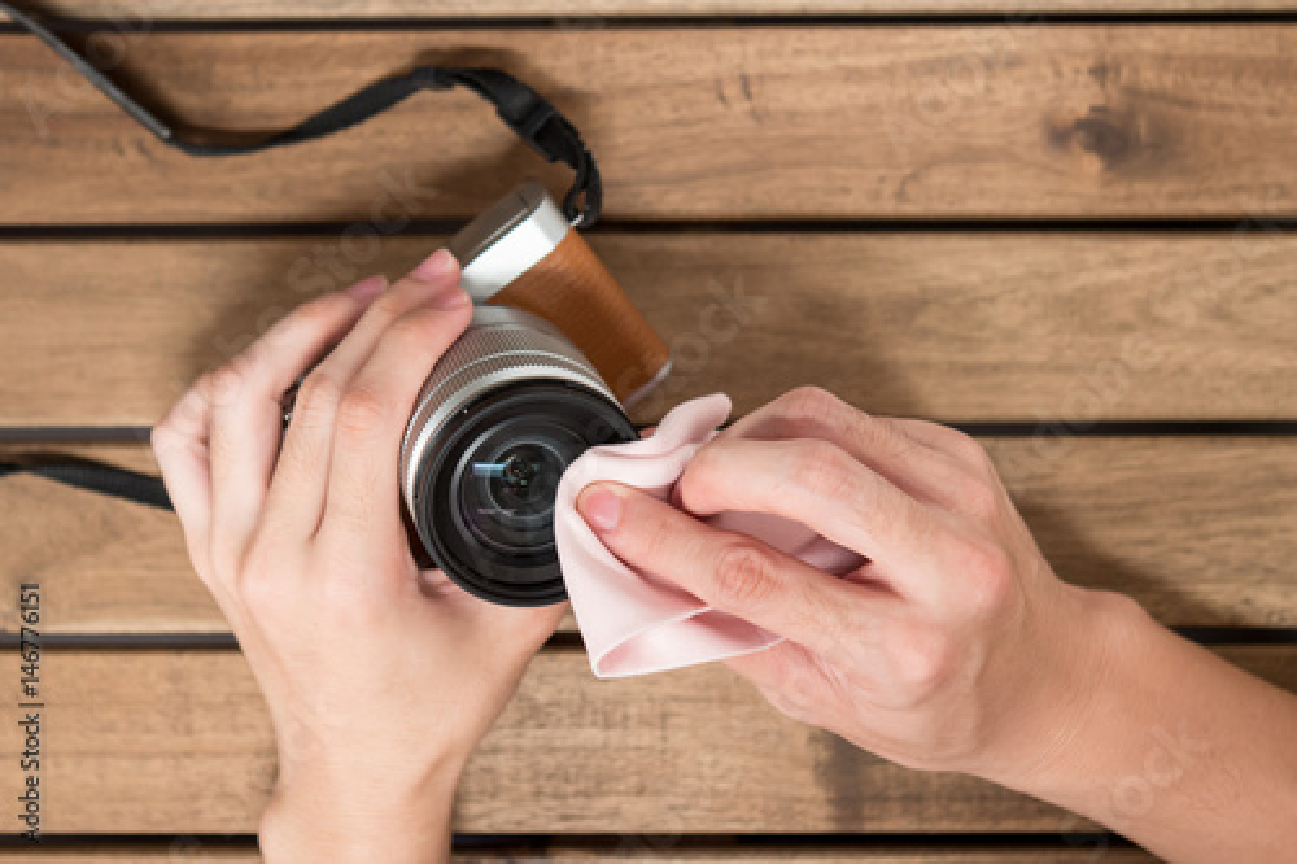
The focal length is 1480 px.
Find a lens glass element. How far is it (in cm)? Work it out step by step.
Pixel: (514, 483)
Edge pixels: (488, 546), (543, 424)
Size in pixels = √((543 - 488)² + (546 - 424)²) = 134 px
Actual size ≈ 3.9 cm
Depth = focal length × actual size / size in pixels = 1480 × 3.9 / 134 = 43.1 cm
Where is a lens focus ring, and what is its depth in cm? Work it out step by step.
Pixel: (486, 372)
Edge pixels: (403, 444), (556, 330)
Size in pixels = √((556 - 403)² + (444 - 330)²) = 191 px
Actual size ≈ 5.5 cm
Depth = focal length × actual size / size in pixels = 1480 × 5.5 / 191 = 42.6 cm
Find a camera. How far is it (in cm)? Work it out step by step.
Pixel: (520, 400)
Edge pixels: (473, 592), (561, 214)
Size in pixels = √((561 - 473)² + (592 - 214)²) = 388 px
Actual size ≈ 11.3 cm
Depth = focal length × actual size / size in pixels = 1480 × 11.3 / 388 = 43.1 cm
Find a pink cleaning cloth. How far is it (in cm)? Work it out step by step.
Pixel: (652, 603)
Edge pixels: (647, 673), (680, 406)
Size in pixels = √((680 - 647)² + (673 - 406)²) = 269 px
Actual size ≈ 7.5 cm
Depth = focal length × actual size / size in pixels = 1480 × 7.5 / 269 = 41.3 cm
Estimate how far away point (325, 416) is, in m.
0.442
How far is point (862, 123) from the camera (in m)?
0.535
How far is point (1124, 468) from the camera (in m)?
0.541
